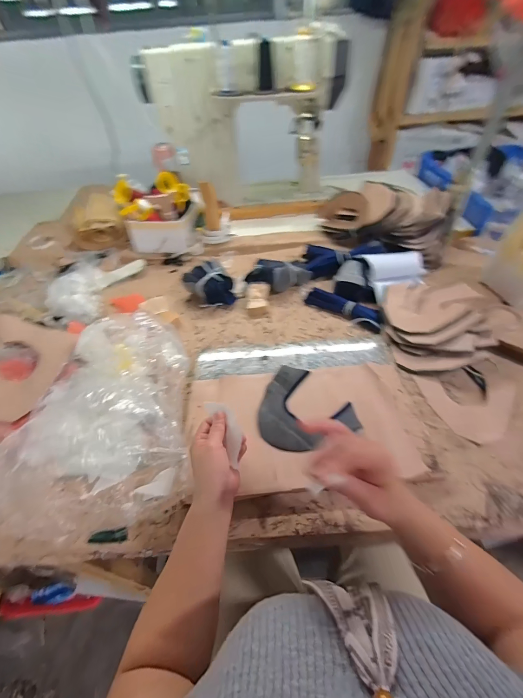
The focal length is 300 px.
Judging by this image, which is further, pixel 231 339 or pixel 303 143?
pixel 303 143

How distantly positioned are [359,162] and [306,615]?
273.6 cm

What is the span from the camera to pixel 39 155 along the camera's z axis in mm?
1472

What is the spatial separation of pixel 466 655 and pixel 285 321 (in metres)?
0.582

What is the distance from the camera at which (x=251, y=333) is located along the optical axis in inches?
27.61

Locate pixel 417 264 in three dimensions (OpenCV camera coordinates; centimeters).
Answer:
(38.2, -20.8, 74.3)

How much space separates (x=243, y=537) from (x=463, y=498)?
0.327 meters

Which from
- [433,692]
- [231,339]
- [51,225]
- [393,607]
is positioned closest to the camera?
[433,692]

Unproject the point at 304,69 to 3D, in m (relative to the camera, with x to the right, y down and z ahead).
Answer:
(0.120, -0.775, 0.840)

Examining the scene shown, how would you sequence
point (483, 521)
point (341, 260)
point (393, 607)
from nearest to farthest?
point (393, 607), point (483, 521), point (341, 260)

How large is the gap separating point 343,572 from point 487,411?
1.252 feet

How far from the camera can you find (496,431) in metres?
0.513

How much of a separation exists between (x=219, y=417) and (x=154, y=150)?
95.2 cm

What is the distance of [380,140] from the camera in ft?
6.695

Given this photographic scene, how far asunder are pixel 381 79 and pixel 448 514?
2.273 meters

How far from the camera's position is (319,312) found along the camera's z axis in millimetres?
722

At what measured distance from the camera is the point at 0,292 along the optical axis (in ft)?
2.834

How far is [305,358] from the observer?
0.613 m

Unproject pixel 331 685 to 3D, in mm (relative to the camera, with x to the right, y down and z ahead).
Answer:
(48, 232, 209)

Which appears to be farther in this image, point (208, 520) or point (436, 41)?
point (436, 41)

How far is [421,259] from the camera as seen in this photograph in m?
0.744

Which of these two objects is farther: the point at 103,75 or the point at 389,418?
the point at 103,75

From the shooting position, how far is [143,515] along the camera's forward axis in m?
0.445
